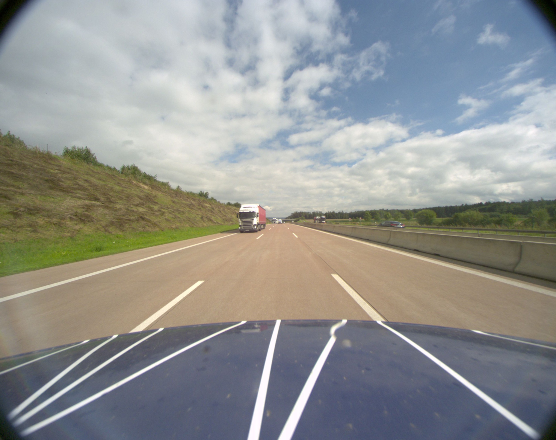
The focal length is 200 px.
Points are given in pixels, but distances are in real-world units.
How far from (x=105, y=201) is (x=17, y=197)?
7.28 meters

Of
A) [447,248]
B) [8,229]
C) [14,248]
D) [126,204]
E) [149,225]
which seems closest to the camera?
[447,248]

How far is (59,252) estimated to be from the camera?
36.3 feet

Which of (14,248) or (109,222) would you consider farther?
(109,222)

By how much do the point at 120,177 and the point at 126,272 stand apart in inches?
1337

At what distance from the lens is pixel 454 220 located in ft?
254

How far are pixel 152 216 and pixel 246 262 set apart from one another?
73.4ft

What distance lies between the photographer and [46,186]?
16.6 meters

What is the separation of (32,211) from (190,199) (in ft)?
127

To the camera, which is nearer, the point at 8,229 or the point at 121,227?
the point at 8,229

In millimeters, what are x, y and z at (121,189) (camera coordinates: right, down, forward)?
(-21829, -4515, 27014)

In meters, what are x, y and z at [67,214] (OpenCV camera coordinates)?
(-16.21, -0.55, 14.92)

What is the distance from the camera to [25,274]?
686cm

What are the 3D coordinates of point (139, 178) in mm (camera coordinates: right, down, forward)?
(-26474, -8205, 36974)

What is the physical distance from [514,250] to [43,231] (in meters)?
22.0

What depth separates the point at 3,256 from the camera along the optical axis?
30.1 feet

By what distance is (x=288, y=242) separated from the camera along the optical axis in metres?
13.9

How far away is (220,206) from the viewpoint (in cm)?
7796

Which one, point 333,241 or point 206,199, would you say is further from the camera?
point 206,199

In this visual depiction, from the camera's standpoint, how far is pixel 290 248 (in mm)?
11393

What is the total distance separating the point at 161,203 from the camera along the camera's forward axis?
32.3 m

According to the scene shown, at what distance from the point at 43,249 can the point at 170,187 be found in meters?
44.5

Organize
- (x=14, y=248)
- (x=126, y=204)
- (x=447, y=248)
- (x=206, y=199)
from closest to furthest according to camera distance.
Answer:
(x=447, y=248) < (x=14, y=248) < (x=126, y=204) < (x=206, y=199)
